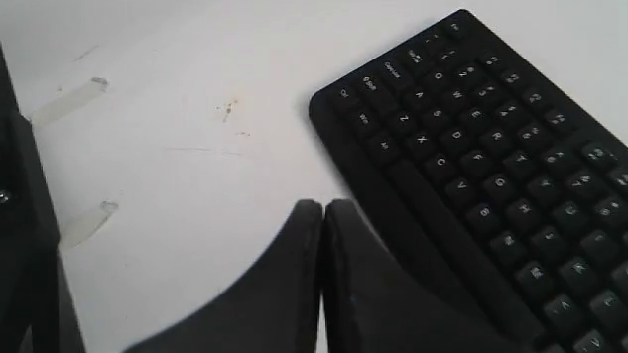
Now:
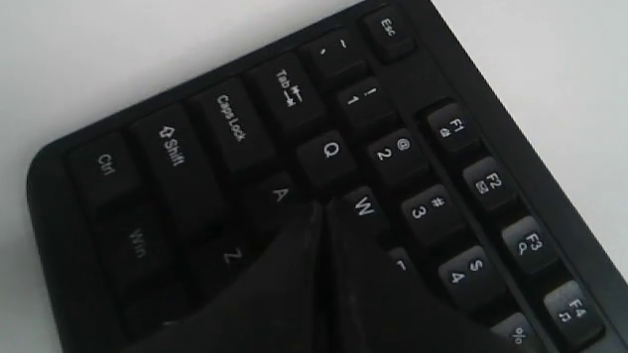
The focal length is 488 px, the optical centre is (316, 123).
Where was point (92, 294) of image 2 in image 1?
[348, 139]
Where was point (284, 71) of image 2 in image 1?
[411, 50]
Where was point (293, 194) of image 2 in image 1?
[424, 94]
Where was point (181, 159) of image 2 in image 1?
[374, 87]
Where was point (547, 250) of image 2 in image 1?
[542, 98]
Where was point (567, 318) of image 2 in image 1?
[555, 121]
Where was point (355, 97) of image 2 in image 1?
[445, 55]
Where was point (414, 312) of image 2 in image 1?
on the gripper
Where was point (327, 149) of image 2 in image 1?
[437, 76]
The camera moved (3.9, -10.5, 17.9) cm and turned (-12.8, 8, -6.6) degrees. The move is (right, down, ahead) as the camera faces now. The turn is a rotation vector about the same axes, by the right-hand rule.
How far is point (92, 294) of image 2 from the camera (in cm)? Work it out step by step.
Same point in image 1: (348, 139)
Lens distortion: small
With the camera's turn undone = (348, 139) rotated by (12.8, -8, 6.6) degrees = (284, 29)
Parallax in y = 29 - 294 = -265 px
Pixels from centre = 29 - 123 = -94 px
Depth = (focal length * move down - pixels from centre * move ahead) / parallax = (488 * (-10.5) - (-94) * 17.9) / (-265) = (-5124 - (-1682.6)) / (-265) = -3441.4 / (-265) = 13.0 cm
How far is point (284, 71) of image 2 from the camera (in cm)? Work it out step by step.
Same point in image 1: (411, 50)
Lens distortion: small
With the camera's turn undone = (411, 50) rotated by (12.8, -8, 6.6) degrees = (360, -56)
Parallax in y = -56 - 71 = -127 px
Pixels from centre = -56 - 123 = -179 px
Depth = (focal length * move down - pixels from centre * move ahead) / parallax = (488 * (-10.5) - (-179) * 17.9) / (-127) = (-5124 - (-3204.1)) / (-127) = -1919.9 / (-127) = 15.1 cm
